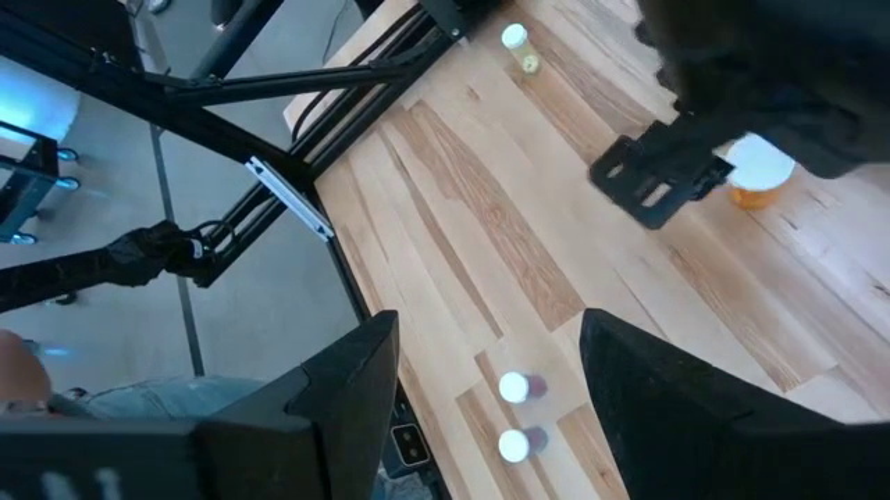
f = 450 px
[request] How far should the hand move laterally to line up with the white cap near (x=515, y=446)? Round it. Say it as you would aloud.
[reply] two inches right
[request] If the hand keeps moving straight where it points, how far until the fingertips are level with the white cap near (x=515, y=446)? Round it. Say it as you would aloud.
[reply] eight inches
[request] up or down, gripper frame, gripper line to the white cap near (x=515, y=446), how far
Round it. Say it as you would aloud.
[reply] nine inches down
